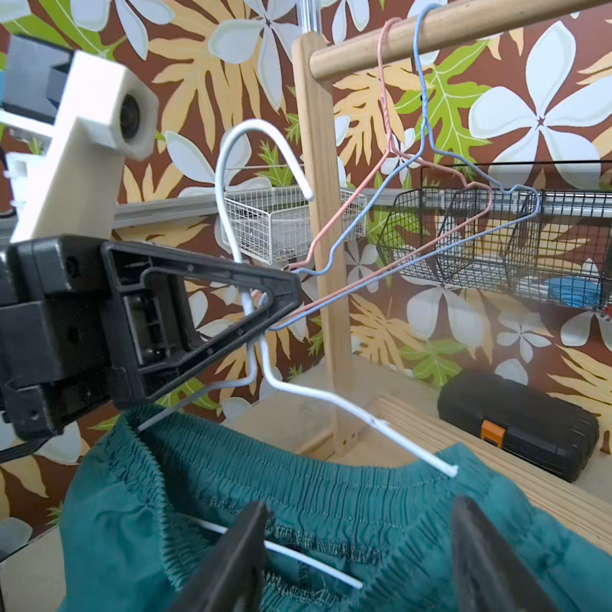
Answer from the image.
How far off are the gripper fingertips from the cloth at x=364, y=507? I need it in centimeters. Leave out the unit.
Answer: 13
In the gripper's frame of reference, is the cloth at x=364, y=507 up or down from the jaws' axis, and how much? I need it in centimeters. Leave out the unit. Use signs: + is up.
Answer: -10
